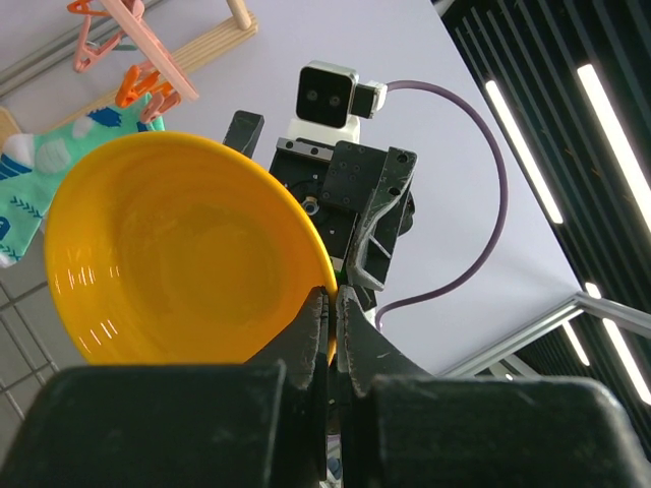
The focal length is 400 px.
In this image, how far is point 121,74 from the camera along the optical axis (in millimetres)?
818

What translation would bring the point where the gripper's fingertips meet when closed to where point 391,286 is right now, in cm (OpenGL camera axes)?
(13.3, -7.3, -73.3)

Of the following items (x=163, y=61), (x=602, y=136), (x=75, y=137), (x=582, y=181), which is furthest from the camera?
(x=582, y=181)

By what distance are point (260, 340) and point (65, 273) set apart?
9.0 cm

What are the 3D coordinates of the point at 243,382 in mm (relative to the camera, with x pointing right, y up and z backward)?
(-7, -12, -34)

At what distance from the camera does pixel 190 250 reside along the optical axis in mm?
191

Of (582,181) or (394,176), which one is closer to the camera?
(394,176)

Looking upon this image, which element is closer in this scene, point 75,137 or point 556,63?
point 75,137

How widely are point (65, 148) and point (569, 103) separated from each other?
8.044 feet

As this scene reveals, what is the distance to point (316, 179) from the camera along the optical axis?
1.014ft

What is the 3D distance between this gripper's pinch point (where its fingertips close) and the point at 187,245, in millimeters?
83

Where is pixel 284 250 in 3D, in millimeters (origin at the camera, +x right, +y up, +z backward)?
(-20, -3, -174)

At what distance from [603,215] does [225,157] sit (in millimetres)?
2865

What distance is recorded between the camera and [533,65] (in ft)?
7.60

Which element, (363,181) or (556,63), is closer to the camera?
(363,181)

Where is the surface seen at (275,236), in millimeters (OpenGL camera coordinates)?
(-24, 4, -175)

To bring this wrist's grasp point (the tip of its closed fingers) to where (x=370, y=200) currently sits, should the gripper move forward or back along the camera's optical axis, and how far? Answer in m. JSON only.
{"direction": "forward", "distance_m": 0.099}

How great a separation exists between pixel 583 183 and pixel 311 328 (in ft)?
9.51

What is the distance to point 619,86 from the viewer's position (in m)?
1.87

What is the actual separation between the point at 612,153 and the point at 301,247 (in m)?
2.50

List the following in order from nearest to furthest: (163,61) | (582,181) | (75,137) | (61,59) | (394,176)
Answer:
(394,176), (163,61), (75,137), (61,59), (582,181)

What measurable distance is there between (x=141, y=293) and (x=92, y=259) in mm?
27

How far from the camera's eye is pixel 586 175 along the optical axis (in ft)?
7.91

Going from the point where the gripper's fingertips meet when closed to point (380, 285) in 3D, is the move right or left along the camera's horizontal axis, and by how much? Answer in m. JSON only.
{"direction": "right", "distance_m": 0.032}

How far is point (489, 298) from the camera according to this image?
896 mm

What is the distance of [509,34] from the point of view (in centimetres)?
242.0

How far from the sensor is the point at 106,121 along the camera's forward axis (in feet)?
1.87
